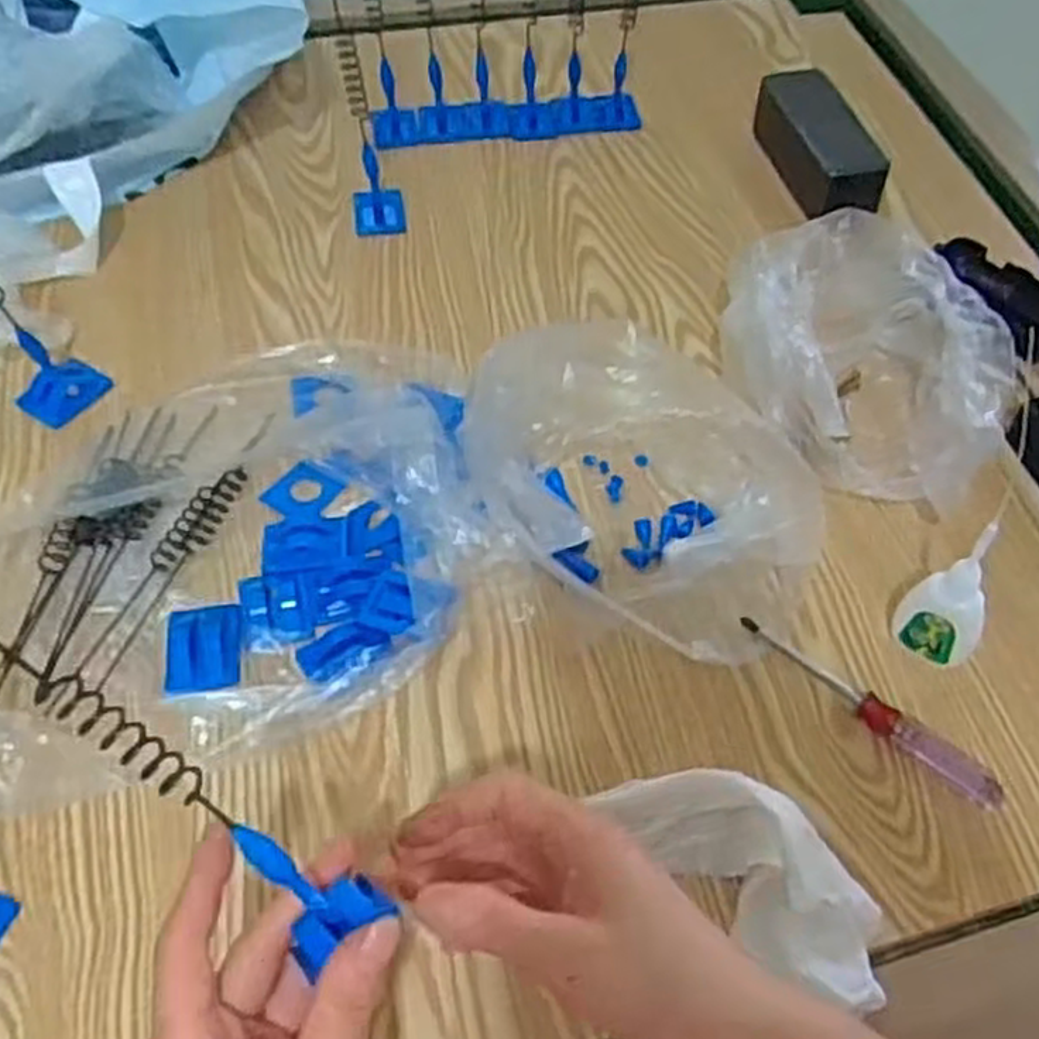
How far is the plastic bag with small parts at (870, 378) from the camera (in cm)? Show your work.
Opposite edges: (752, 245), (980, 472)
Physical size across the view: about 19.2 cm
Apparent size = sqrt((980 - 752)^2 + (472 - 245)^2) = 322 px
Focal length: about 1040 px
Depth = focal length * physical size / apparent size = 1040 * 19.2 / 322 = 62.0 cm
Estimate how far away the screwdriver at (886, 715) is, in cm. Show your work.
Opposite edges: (740, 618), (1003, 800)
Physical size across the view: about 16.1 cm
Apparent size = sqrt((1003 - 740)^2 + (800 - 618)^2) = 320 px
Depth = focal length * physical size / apparent size = 1040 * 16.1 / 320 = 52.3 cm
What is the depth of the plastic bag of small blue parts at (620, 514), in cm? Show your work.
Opposite edges: (470, 379), (807, 578)
Physical size across the view: about 20.9 cm
Apparent size = sqrt((807 - 470)^2 + (578 - 379)^2) = 391 px
Depth = focal length * physical size / apparent size = 1040 * 20.9 / 391 = 55.6 cm
